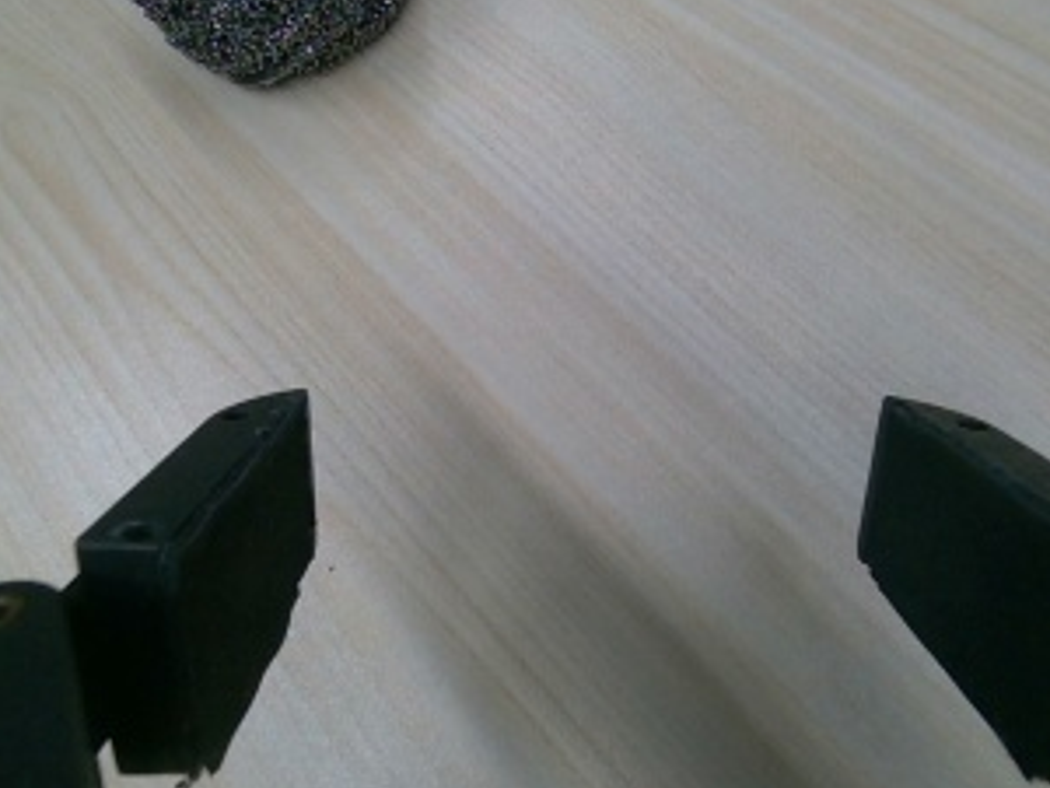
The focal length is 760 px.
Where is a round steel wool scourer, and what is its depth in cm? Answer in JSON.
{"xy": [264, 19], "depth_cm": 14.4}
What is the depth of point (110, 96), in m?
0.172
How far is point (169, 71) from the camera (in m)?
0.171
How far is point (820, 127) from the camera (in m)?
0.145
